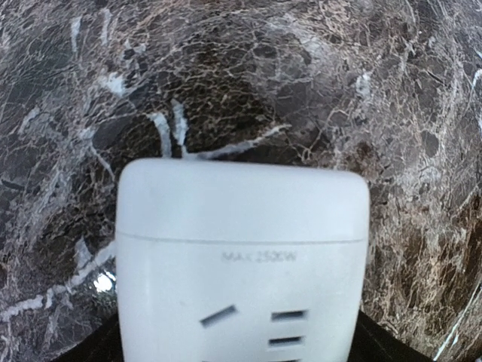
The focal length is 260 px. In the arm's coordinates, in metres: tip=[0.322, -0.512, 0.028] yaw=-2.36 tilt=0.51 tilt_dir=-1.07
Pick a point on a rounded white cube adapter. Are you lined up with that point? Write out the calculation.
Rounded white cube adapter: at (242, 256)
Spot straight below the gripper: (237, 309)
Offset right in the picture ≈ -0.007 m
Offset up in the picture ≈ 0.037 m
Picture right, in the arm's axes = (cos(yaw), sin(yaw)) = (cos(-2.36), sin(-2.36)) = (-0.710, -0.704)
Picture up, in the arm's axes = (-sin(yaw), cos(yaw)) = (0.704, -0.710)
Move = offset right * picture right + offset up * picture up = -0.007 * (-0.710, -0.704) + 0.037 * (0.704, -0.710) = (0.031, -0.021) m
New position = tip + move = (0.322, -0.512) + (0.031, -0.021) = (0.353, -0.533) m
Distance to move = sqrt(0.031^2 + (-0.021)^2) = 0.037 m
Lined up (within 0.02 m)? 0.037 >= 0.02, so no
